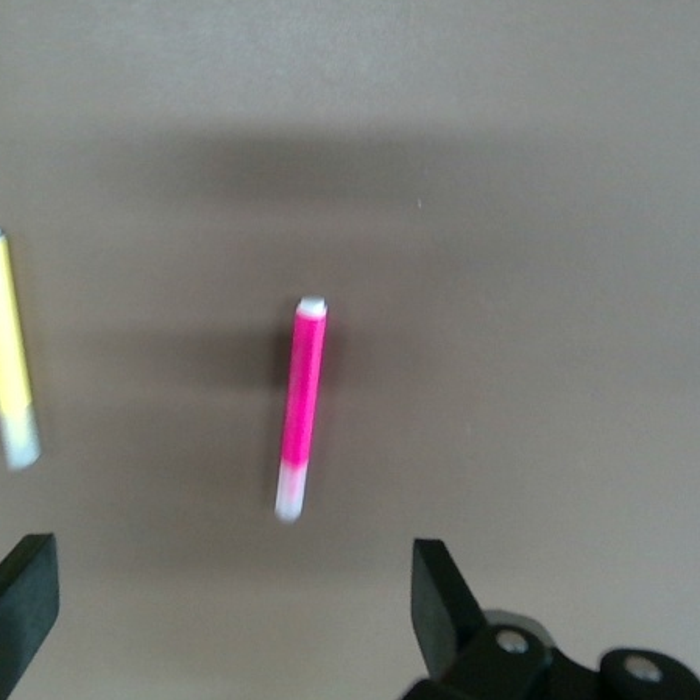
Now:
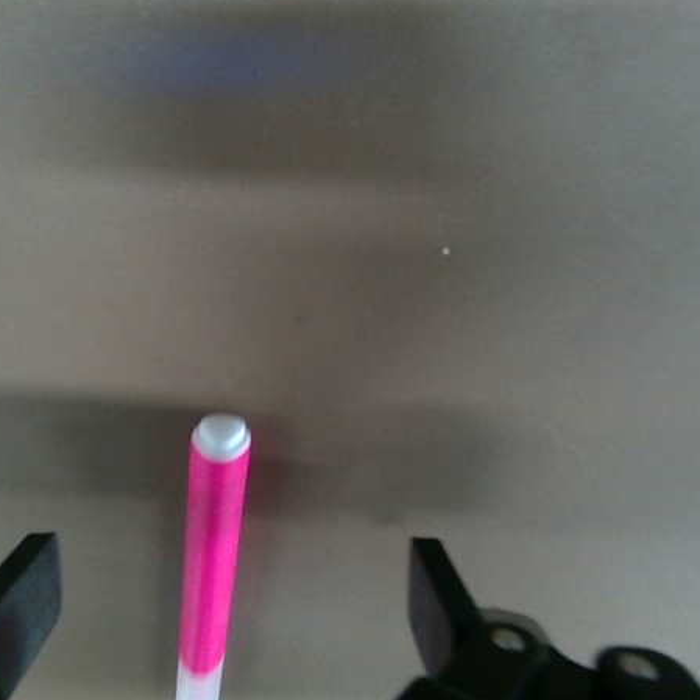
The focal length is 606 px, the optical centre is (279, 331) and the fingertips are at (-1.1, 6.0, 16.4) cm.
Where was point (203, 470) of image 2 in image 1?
[303, 324]
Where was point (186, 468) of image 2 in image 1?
[291, 330]
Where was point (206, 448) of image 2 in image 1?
[305, 312]
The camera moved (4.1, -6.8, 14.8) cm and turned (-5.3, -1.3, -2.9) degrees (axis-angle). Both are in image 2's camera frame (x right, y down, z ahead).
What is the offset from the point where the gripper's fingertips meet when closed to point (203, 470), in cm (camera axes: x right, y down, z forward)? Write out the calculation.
In image 1: (303, 324)
Lens distortion: small
Corrected for the turn = (303, 324) rotated by (5.3, 1.3, 2.9) degrees = (319, 269)
Disparity in y = 269 - 470 = -201 px
Pixels from centre = 269 - 331 = -62 px
Depth = (focal length × move down - pixels from centre × move ahead) / disparity = (606 × (-6.8) - (-62) × 14.8) / (-201) = (-4120.8 - (-917.6)) / (-201) = -3203.2 / (-201) = 15.9 cm
Right of the camera = (x - centre x) × depth / focal length = (203 - 279) × 15.9 / 606 = -2.0 cm
Down from the camera = (y - centre y) × depth / focal length = (470 - 331) × 15.9 / 606 = 3.6 cm
From the fingertips = (right, down, depth) - fingertips = (-2.0, 3.6, 15.9) - (-1.1, 6.0, 16.4) = (-0.9, -2.4, -0.5) cm
Would closing now pinch that exact spot? no
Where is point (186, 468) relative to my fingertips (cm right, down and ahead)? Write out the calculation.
In image 1: (291, 330)
Lens distortion: small
Corrected for the turn = (291, 330) rotated by (5.3, 1.3, 2.9) degrees = (306, 275)
Disparity in y = 275 - 468 = -193 px
Pixels from centre = 275 - 331 = -56 px
Depth = (focal length × move down - pixels from centre × move ahead) / disparity = (606 × (-6.8) - (-56) × 14.8) / (-193) = (-4120.8 - (-828.8)) / (-193) = -3292 / (-193) = 17.1 cm
Right of the camera = (x - centre x) × depth / focal length = (186 - 279) × 17.1 / 606 = -2.6 cm
Down from the camera = (y - centre y) × depth / focal length = (468 - 331) × 17.1 / 606 = 3.9 cm
From the fingertips = (right, down, depth) - fingertips = (-2.6, 3.9, 17.1) - (-1.1, 6.0, 16.4) = (-1.5, -2.1, 0.7) cm
Would closing now pinch that exact spot? no
